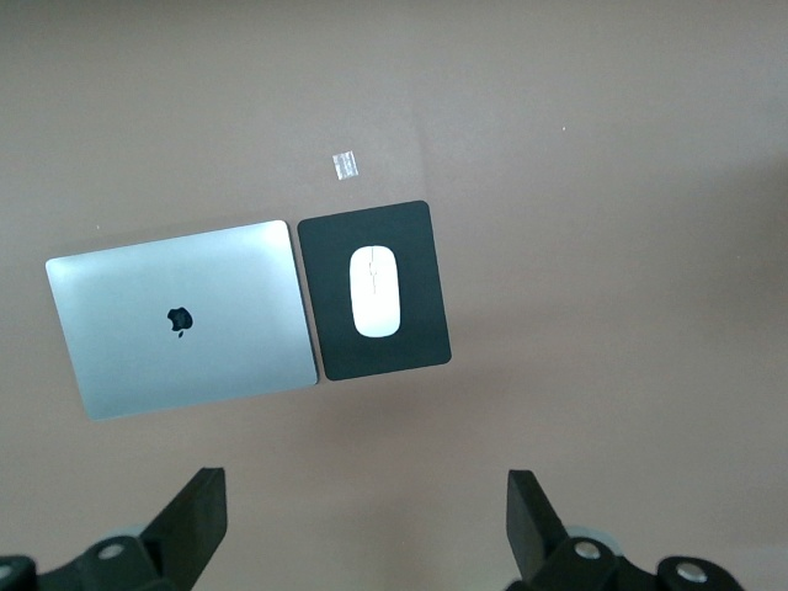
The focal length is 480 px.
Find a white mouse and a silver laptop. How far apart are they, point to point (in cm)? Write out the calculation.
White mouse: at (373, 264), depth ≈ 58.4 cm
Silver laptop: at (185, 320), depth ≈ 59.5 cm
Difference across the image ≈ 24.6 cm
Depth difference = 59.5 − 58.4 = 1.1 cm
Straight-line distance = √(difference across the image² + depth difference²) = √(24.6² + 1.1²) = 24.6 cm
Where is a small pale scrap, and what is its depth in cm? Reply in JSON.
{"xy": [342, 160], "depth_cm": 57.4}
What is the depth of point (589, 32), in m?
0.552
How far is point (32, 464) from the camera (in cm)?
63.3
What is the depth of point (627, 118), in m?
0.567
